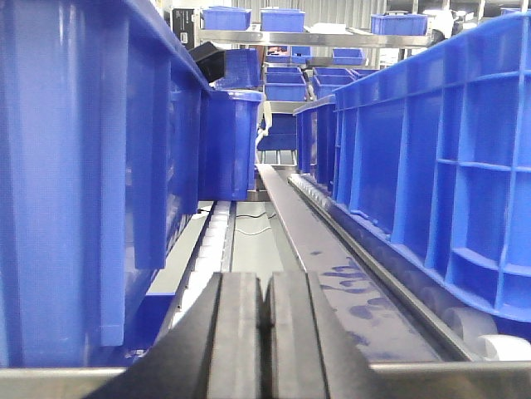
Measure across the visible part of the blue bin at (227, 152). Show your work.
Physical size ~ 18.1 cm
Opposite edges: (222, 199), (235, 90)
Size in pixels = sqrt((235 - 222)**2 + (199 - 90)**2) = 110 px
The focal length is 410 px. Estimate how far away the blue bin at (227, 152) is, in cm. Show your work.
Distance from the camera = focal length * physical size / size in pixels = 410 * 18.1 / 110 = 67.5 cm
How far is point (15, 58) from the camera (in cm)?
15.8
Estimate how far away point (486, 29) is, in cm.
22.5
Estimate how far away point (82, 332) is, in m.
0.189
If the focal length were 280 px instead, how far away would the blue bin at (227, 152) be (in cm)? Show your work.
Distance from the camera = focal length * physical size / size in pixels = 280 * 18.1 / 110 = 46.1 cm
